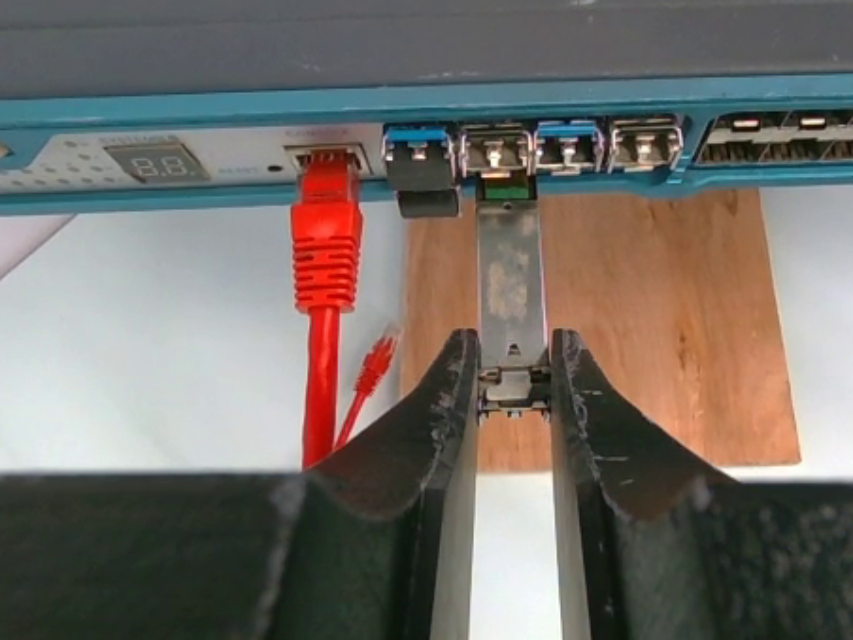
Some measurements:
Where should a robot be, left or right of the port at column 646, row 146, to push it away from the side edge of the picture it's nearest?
Right.

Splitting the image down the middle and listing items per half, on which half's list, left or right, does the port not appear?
Left.

